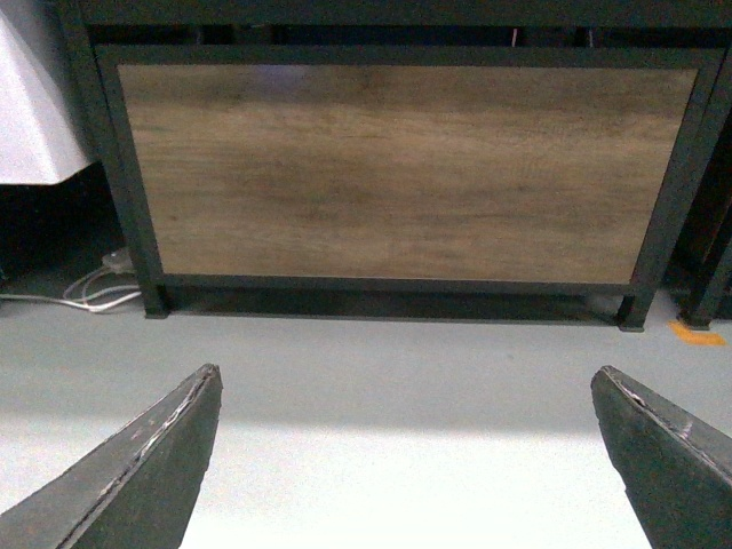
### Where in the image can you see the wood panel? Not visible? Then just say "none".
(402, 173)

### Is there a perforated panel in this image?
No.

